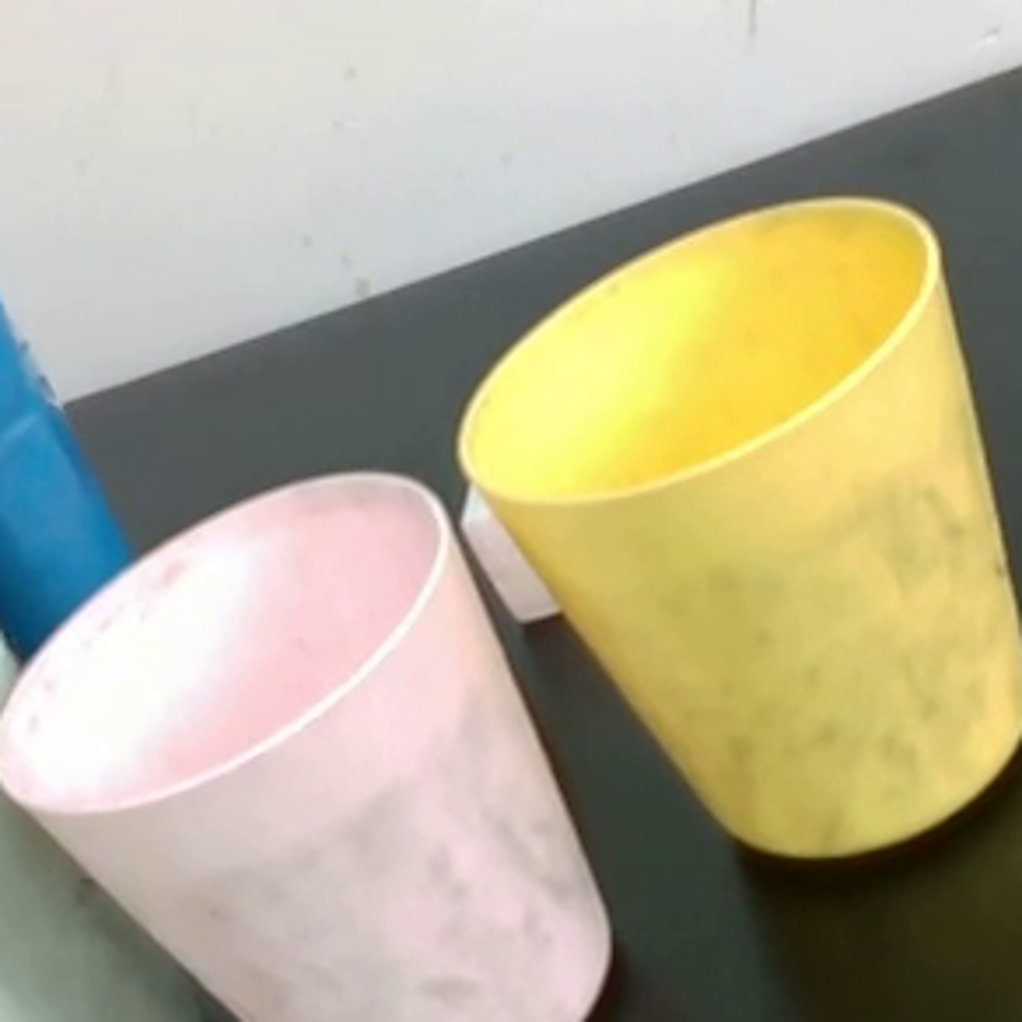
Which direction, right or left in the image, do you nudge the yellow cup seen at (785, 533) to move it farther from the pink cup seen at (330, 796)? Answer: Right
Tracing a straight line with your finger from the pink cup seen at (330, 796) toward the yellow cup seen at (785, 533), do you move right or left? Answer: Right
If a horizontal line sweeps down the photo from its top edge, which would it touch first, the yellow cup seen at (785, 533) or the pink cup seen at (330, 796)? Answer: The yellow cup
